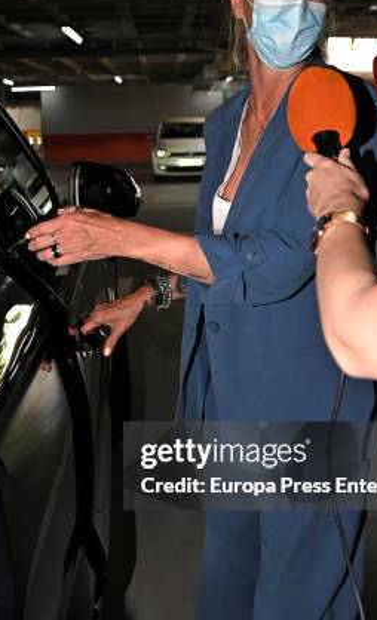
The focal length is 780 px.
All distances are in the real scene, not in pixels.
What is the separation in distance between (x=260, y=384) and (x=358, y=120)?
0.53 meters

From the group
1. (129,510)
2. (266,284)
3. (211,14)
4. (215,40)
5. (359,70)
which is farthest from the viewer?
(359,70)

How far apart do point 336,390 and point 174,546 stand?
1484 mm

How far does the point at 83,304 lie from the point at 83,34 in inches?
596

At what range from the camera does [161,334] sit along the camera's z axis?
5609 millimetres

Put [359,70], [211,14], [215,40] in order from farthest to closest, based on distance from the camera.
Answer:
[359,70]
[215,40]
[211,14]

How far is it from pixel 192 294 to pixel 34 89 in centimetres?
3557

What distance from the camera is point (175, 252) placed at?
4.49 ft

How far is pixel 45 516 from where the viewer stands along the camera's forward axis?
1203 millimetres

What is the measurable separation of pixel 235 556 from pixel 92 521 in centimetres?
36

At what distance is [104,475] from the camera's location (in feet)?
6.21

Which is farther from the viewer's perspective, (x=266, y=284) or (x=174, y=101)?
(x=174, y=101)

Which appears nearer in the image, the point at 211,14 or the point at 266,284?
the point at 266,284

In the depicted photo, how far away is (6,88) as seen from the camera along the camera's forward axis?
3226cm

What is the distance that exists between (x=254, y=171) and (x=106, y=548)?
36.4 inches

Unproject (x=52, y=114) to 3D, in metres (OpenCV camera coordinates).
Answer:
(-5.52, -7.95, 32.13)

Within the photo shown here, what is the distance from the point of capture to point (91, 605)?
1.53 metres

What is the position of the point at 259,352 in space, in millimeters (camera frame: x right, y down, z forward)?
(136, 82, 1505)

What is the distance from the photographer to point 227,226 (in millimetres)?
1470

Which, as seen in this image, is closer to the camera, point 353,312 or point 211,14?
point 353,312

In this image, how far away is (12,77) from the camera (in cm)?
2880

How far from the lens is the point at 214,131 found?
1718mm

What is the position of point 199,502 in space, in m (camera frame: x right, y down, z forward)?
(0.04, 0.74, 3.00)
